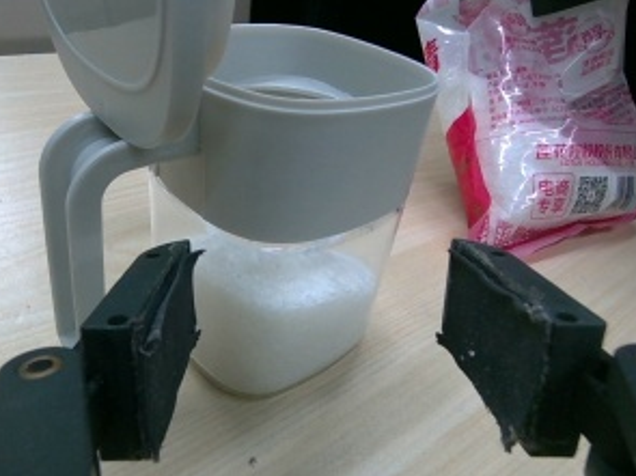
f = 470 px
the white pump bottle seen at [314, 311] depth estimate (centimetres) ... white pump bottle not visible
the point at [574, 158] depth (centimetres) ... 26.8
